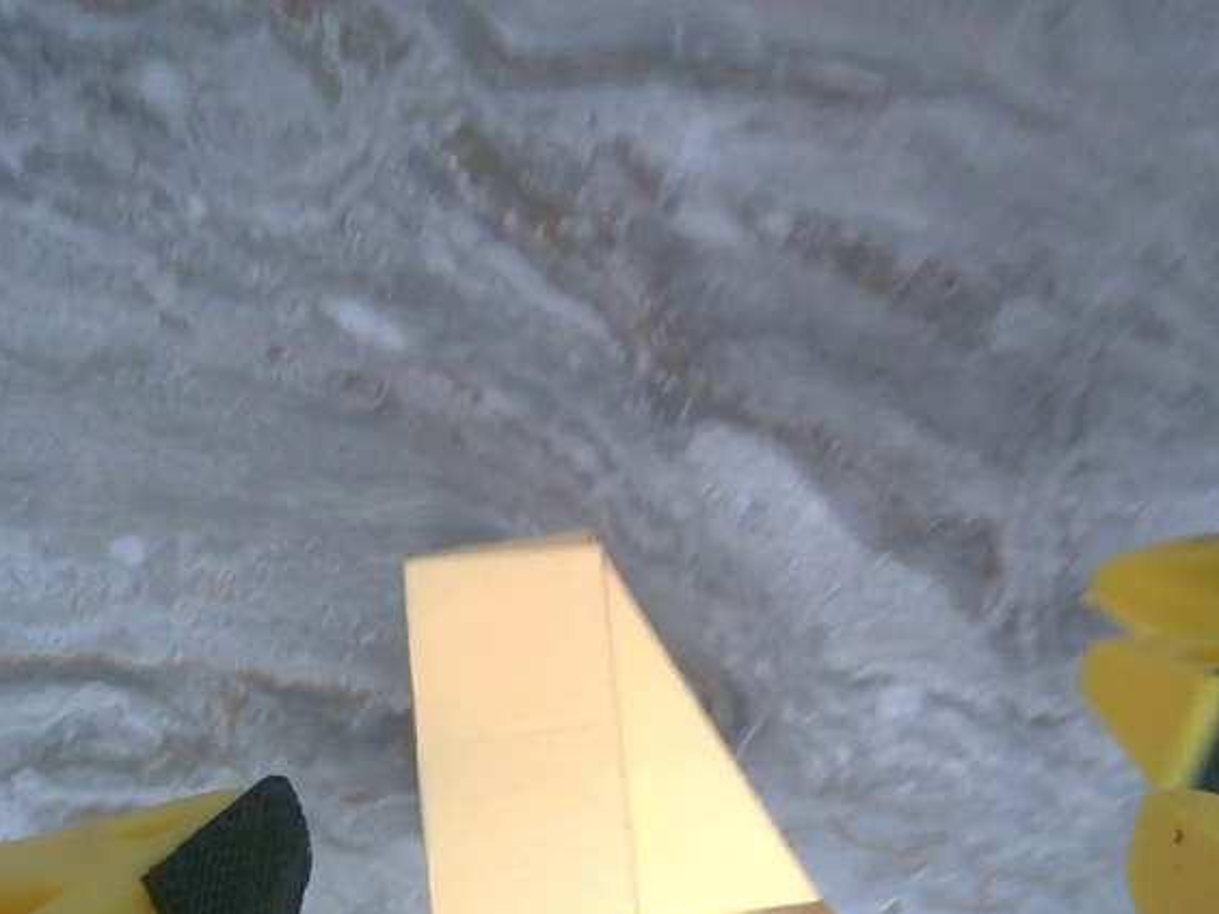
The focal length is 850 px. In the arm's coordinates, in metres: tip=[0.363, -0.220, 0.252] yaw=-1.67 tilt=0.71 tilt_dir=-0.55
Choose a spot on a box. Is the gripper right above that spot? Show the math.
Box: at (524, 781)
Spot straight below the gripper: (560, 762)
Offset right in the picture: about -0.007 m
Offset up in the picture: about -0.004 m
Picture right, in the arm's axes = (cos(yaw), sin(yaw)) = (cos(-1.67), sin(-1.67)) = (-0.099, -0.995)
Picture up, in the arm's axes = (-sin(yaw), cos(yaw)) = (0.995, -0.099)
Move = offset right * picture right + offset up * picture up = -0.007 * (-0.099, -0.995) + (-0.004) * (0.995, -0.099) = (-0.003, 0.007) m
Target = tip + move = (0.363, -0.220) + (-0.003, 0.007) = (0.360, -0.213) m
Length of the move = sqrt((-0.003)^2 + 0.007^2) = 0.008 m
Lined up (within 0.02 m)? 0.008 < 0.02, so yes
